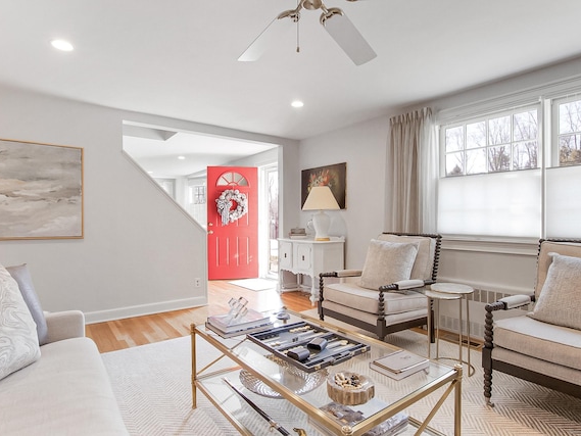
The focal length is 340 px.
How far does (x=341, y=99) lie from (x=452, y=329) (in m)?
2.57

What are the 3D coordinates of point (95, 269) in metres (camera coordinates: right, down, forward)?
(-2.11, 0.55, 3.71)

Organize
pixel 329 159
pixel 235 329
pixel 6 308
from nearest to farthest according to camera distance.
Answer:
pixel 6 308
pixel 235 329
pixel 329 159

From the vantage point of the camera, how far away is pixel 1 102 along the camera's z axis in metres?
3.26

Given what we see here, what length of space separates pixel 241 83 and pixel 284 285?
3124 millimetres

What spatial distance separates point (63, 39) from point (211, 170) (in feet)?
13.8

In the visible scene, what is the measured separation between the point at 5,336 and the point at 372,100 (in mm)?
3406

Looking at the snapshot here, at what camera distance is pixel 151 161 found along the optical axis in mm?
7388

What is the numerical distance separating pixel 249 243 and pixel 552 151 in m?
4.90

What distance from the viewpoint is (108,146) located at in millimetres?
3779

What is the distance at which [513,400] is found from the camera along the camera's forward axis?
6.69 feet

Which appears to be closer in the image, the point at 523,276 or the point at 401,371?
the point at 401,371

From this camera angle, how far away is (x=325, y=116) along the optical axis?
4.15m

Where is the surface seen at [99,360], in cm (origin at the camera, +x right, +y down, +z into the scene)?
(-94, 71, 170)

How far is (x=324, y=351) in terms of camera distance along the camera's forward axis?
1620 mm

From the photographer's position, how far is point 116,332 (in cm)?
338

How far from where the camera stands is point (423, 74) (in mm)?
2885

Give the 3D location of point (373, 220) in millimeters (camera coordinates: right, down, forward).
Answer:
(1033, 26, 4221)

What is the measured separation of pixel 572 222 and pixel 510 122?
3.38ft

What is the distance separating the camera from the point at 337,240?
14.9 feet

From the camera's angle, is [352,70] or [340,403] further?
[352,70]

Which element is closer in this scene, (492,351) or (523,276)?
(492,351)

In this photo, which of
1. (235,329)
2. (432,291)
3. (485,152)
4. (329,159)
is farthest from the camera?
(329,159)
